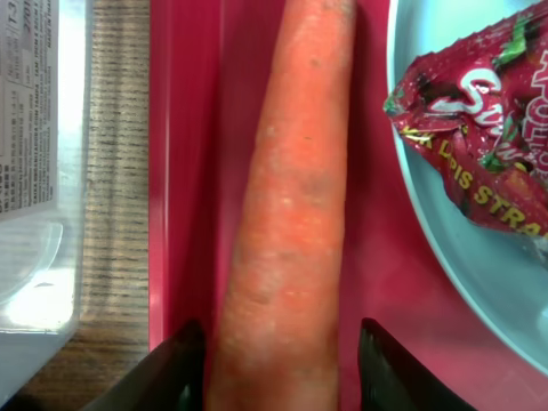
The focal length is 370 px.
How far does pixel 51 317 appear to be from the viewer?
11.5cm

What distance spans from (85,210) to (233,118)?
0.052 meters

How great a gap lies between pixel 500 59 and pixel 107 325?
0.126 meters

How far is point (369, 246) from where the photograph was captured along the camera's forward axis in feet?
0.358

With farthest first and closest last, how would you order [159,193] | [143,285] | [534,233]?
[143,285] → [159,193] → [534,233]

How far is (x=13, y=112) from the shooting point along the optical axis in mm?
68

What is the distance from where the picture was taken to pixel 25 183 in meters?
0.073

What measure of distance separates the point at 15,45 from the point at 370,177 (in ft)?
0.285

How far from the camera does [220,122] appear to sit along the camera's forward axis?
0.106 m

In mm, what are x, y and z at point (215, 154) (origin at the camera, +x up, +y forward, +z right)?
(14, 106, -17)

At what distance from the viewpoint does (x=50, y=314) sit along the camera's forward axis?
11.4cm

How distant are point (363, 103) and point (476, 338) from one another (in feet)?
0.260

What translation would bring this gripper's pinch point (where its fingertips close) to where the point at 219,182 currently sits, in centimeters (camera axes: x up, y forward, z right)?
(4.1, 1.2, -1.7)

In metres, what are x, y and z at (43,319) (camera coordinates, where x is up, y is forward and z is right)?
(-0.035, 0.115, -0.070)

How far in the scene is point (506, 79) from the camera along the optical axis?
0.256ft

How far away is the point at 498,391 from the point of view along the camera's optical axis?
11.3cm

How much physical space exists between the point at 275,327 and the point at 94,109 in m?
0.081

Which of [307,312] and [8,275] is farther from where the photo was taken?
[8,275]

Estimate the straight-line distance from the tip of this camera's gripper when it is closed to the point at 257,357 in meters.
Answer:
0.019

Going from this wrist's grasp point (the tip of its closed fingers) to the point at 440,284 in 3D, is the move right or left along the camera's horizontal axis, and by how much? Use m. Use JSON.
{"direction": "right", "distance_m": 0.048}

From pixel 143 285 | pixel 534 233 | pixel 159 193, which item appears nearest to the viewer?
pixel 534 233

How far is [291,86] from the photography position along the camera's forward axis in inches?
3.33

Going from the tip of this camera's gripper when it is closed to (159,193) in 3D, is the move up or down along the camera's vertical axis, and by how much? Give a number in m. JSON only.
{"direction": "up", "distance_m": 0.037}

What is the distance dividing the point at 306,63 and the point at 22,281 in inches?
4.11

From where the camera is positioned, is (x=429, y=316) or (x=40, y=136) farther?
(x=429, y=316)

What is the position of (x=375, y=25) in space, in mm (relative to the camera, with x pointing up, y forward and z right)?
(51, 103, 29)

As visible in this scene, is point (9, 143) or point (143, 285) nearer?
point (9, 143)
